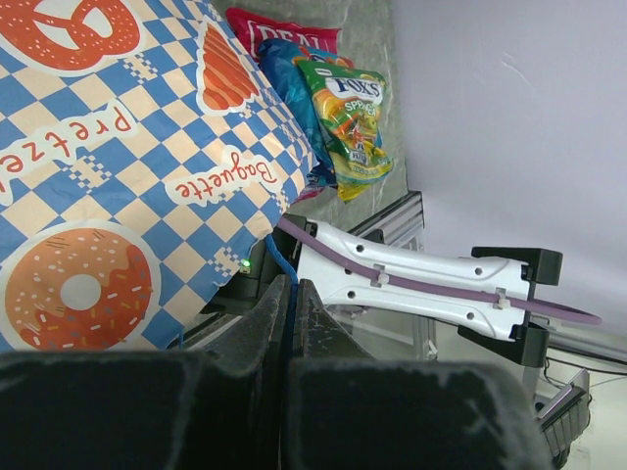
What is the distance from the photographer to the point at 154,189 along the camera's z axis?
154 millimetres

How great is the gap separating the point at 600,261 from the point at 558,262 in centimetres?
55.8

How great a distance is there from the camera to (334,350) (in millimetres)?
77

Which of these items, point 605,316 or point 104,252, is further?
point 605,316

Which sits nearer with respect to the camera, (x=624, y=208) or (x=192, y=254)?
(x=192, y=254)

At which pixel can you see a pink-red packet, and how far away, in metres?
(284, 29), 0.480 metres

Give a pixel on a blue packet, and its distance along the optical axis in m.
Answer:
(289,88), 0.426 m

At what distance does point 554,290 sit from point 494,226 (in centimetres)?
17.8

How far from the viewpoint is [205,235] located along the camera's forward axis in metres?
0.164

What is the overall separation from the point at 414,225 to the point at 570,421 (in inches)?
19.32

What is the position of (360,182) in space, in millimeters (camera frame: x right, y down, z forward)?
(55, -64, 447)

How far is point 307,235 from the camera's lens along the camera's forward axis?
267mm

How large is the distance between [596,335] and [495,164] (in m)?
0.409

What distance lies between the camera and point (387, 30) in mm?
728

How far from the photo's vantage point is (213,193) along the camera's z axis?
171 millimetres

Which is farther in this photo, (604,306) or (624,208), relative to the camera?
(604,306)

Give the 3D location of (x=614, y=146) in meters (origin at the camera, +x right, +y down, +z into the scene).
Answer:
(0.506, -0.153, 0.634)

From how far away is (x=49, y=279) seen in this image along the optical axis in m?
0.125

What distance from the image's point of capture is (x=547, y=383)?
849 millimetres
